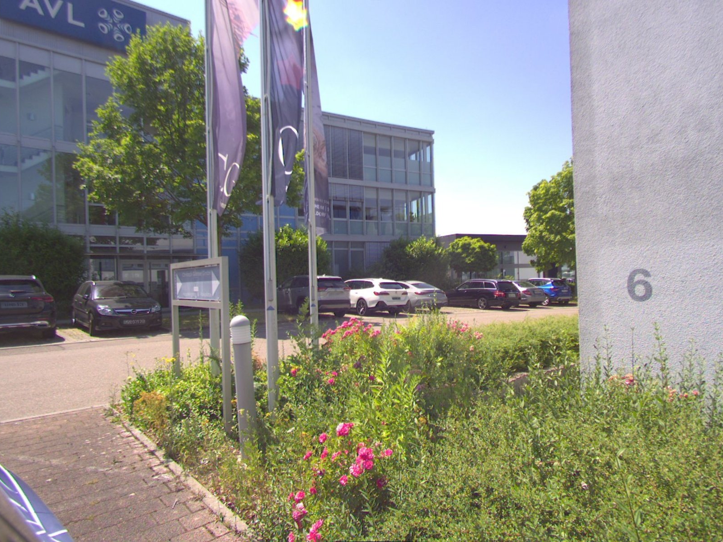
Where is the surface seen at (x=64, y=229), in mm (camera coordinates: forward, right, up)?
(20643, -13212, 1796)

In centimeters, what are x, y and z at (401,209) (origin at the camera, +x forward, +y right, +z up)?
(3716, 334, 496)

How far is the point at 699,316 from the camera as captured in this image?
4.97 m

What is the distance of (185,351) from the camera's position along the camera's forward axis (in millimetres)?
10313

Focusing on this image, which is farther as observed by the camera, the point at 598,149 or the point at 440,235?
the point at 440,235

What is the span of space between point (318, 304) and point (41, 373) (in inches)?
203

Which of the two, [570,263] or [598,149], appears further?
[570,263]

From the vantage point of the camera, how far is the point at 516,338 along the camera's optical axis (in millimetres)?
8731

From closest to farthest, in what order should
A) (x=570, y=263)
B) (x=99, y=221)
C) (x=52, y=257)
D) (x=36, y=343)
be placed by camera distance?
(x=36, y=343) < (x=52, y=257) < (x=99, y=221) < (x=570, y=263)

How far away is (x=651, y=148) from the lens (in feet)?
17.5

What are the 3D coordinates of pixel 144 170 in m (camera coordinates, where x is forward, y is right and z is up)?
(15.96, -7.51, 3.38)

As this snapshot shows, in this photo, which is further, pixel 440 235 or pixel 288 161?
pixel 440 235

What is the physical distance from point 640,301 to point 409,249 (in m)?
21.6

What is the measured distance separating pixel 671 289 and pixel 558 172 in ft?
77.2

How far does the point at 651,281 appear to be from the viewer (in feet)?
17.4

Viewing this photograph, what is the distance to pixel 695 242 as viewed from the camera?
4.99 metres

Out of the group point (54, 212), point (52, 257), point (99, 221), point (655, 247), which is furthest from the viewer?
point (99, 221)

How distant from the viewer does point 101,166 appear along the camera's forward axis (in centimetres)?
1476

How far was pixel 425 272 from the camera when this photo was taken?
26936 millimetres

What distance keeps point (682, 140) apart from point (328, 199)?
471 cm

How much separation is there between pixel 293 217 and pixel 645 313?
2368 cm

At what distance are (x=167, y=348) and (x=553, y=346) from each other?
8.68m

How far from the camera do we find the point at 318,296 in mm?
6586
